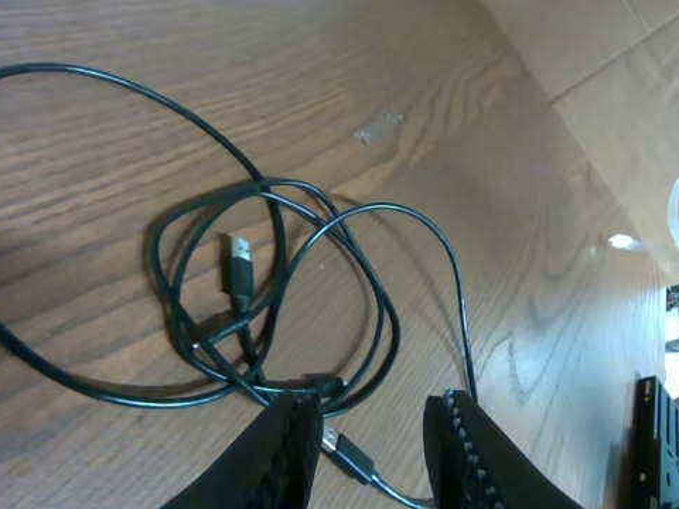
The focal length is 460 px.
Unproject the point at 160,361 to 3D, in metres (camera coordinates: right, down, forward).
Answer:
(-0.083, 0.050, 0.221)

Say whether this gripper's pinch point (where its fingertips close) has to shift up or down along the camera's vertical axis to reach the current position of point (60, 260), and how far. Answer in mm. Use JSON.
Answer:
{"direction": "up", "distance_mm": 31}

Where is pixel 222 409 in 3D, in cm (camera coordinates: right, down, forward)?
(-5.6, 7.6, 22.8)

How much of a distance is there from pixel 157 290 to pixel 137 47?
0.155m

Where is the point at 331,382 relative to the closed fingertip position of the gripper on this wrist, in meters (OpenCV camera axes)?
(-0.010, 0.041, 0.173)

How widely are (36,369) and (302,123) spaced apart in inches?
9.22

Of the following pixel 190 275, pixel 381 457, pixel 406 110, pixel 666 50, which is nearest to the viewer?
pixel 190 275

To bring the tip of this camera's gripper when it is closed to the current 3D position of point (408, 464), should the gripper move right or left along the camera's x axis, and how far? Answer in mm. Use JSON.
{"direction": "right", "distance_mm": 36}

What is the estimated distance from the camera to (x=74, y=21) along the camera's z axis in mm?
266

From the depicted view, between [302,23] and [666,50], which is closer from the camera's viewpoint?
[302,23]

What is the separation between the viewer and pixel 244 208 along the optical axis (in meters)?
0.285

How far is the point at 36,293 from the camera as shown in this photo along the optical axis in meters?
0.202

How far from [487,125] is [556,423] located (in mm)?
358

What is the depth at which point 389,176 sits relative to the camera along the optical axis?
392 mm

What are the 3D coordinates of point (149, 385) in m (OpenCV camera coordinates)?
(-0.085, 0.059, 0.213)

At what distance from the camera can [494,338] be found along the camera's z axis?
0.391 meters

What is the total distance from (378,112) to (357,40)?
0.086m

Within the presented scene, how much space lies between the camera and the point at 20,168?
0.716 feet

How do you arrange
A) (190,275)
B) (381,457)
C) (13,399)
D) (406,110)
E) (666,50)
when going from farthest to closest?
(666,50), (406,110), (381,457), (190,275), (13,399)

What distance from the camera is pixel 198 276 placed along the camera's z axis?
0.249m

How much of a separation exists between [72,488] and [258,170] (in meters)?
0.195

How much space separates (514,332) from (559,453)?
10.8 centimetres

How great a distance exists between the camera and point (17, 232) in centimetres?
20.7

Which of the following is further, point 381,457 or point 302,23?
point 302,23

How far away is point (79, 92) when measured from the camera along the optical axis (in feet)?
0.822

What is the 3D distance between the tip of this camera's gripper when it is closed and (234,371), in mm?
146

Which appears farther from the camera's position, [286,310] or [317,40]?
[317,40]
